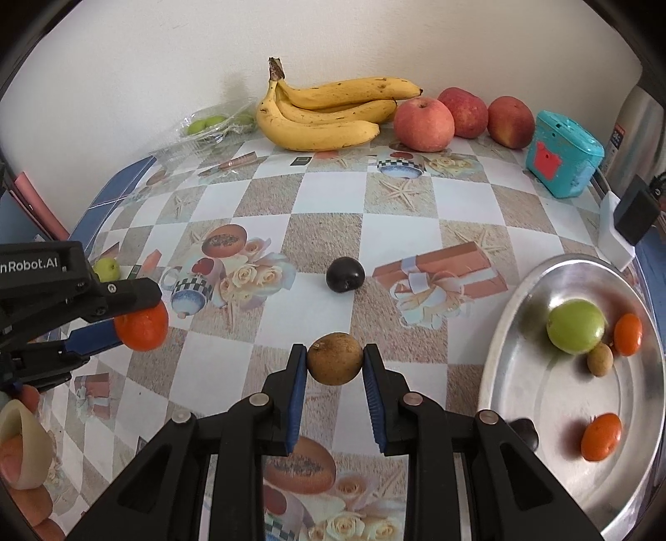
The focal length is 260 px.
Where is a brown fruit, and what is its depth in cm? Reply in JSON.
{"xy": [334, 359], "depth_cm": 10.9}
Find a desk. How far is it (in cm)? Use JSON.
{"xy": [325, 233], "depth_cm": 21.2}
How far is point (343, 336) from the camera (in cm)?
11.7
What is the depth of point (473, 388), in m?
0.135
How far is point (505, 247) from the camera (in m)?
0.178
